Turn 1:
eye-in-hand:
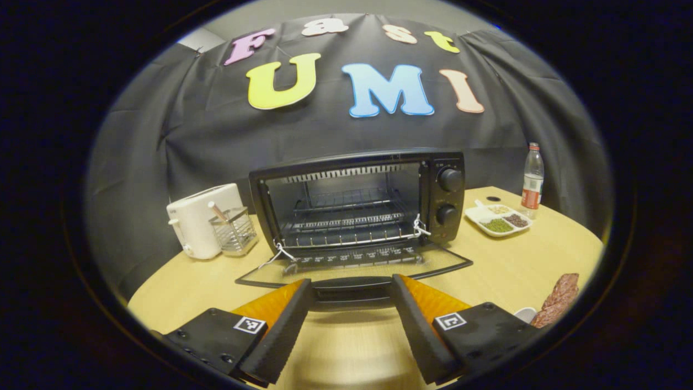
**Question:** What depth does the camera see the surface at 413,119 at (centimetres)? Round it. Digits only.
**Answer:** 58

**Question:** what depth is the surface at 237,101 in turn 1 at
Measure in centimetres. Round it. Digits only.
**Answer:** 54

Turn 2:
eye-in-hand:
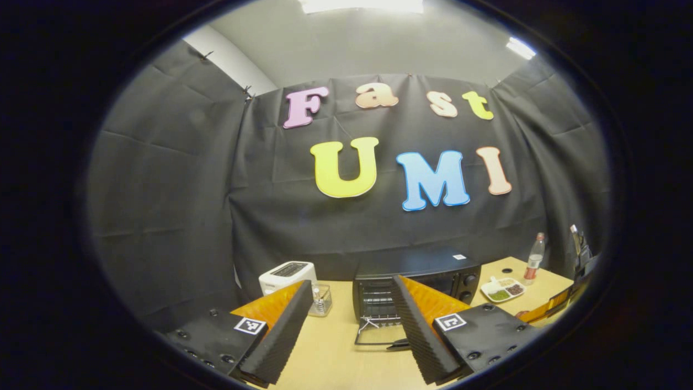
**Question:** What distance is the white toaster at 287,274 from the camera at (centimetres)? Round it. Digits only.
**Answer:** 49

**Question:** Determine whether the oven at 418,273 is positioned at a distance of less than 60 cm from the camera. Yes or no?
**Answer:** Yes.

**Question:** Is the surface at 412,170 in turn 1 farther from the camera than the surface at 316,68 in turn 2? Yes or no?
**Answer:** No.

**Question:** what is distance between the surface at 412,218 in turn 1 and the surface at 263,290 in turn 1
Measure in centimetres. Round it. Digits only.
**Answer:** 31

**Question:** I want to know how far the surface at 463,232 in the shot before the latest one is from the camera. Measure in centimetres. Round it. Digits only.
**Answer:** 32

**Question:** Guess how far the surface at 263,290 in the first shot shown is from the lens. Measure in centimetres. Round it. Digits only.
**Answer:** 23

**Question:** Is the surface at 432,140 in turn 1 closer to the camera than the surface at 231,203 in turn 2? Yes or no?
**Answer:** Yes.

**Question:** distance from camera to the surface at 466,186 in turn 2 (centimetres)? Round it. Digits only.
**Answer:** 73

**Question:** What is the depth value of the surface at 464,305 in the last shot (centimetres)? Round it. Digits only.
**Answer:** 7

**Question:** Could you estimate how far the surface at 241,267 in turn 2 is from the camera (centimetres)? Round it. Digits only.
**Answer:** 81

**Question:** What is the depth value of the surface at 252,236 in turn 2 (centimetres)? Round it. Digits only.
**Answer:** 82

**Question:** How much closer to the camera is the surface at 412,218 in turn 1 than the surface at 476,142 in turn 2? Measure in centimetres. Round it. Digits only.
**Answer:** 46

